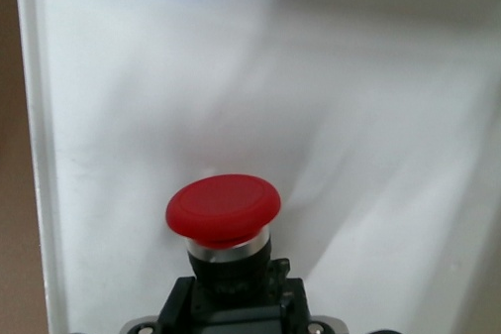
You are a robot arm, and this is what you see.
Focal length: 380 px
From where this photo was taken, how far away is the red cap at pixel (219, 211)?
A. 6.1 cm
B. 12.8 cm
B
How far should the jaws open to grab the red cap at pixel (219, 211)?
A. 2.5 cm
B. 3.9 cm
B
